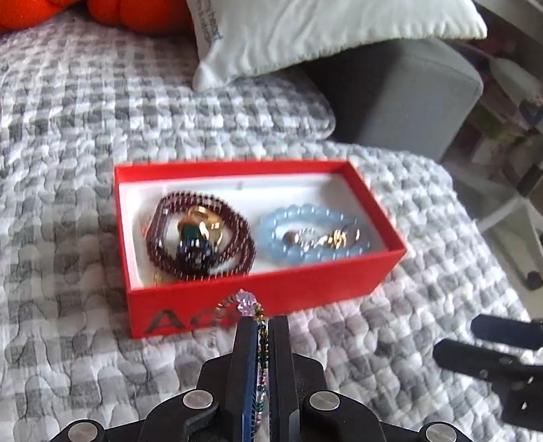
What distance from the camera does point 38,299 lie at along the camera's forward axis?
0.646ft

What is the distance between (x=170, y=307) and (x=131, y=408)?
0.063m

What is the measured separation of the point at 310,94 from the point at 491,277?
0.347 metres

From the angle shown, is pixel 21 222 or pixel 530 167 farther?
pixel 530 167

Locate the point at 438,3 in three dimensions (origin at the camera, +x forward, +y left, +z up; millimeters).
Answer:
(376, -215, 279)

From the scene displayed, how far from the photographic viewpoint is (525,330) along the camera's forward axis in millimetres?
191

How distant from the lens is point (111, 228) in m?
0.252

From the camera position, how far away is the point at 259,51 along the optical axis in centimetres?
41.3

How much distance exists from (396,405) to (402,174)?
0.270m

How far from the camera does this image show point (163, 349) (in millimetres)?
205

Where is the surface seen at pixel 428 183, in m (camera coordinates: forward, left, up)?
(0.413, -0.189, 0.046)

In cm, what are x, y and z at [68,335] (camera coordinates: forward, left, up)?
(18.9, 12.2, -6.9)

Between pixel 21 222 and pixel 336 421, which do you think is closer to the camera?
pixel 336 421

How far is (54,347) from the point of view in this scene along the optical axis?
0.593 ft

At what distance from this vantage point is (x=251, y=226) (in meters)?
0.240

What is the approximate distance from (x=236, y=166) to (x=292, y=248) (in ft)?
0.232

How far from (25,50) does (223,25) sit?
330 millimetres

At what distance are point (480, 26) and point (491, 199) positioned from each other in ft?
2.629

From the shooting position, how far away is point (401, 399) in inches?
8.60

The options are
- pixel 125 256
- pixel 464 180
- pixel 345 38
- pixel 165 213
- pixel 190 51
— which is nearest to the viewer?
pixel 125 256

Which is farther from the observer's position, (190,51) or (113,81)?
(190,51)

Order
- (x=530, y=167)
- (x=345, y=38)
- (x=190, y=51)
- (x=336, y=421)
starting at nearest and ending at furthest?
(x=336, y=421) → (x=345, y=38) → (x=190, y=51) → (x=530, y=167)

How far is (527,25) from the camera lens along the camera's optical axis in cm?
86.7
